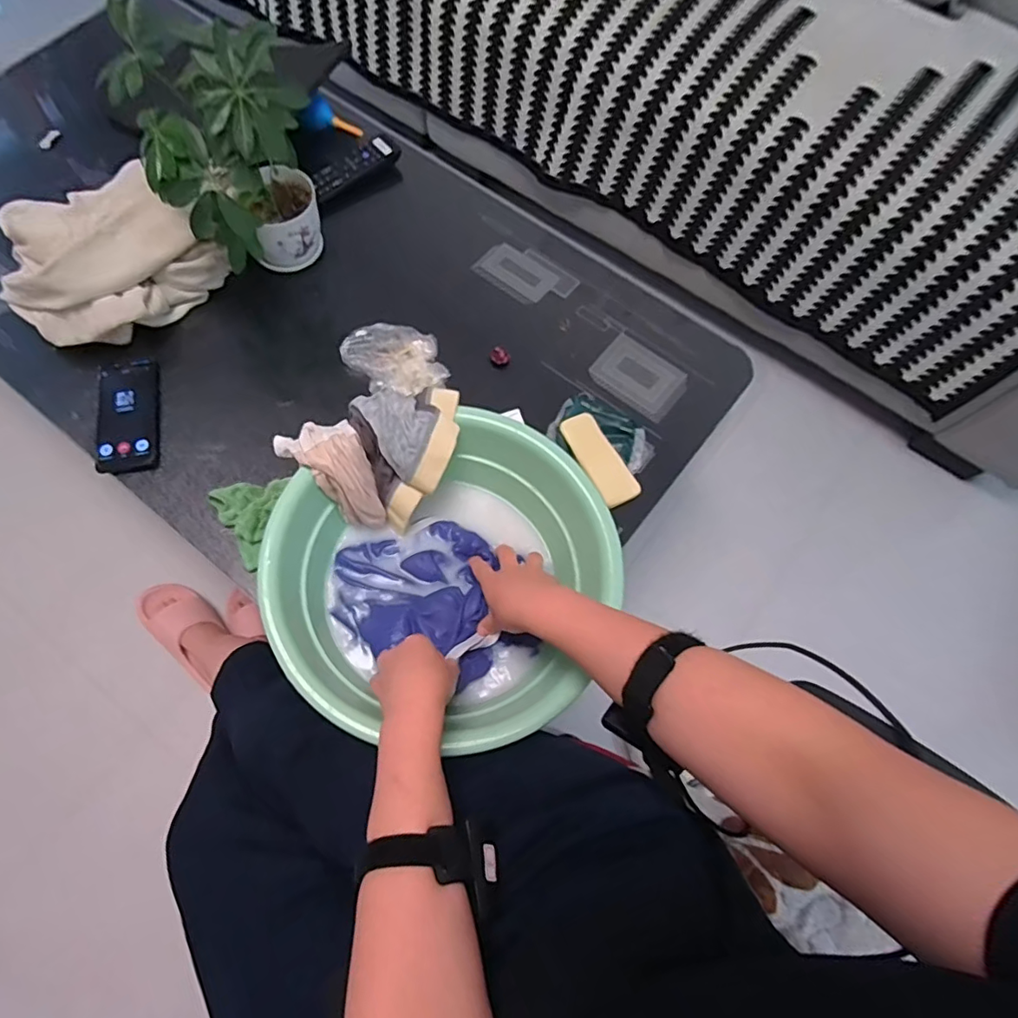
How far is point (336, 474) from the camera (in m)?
0.55
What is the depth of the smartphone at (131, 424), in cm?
69.7
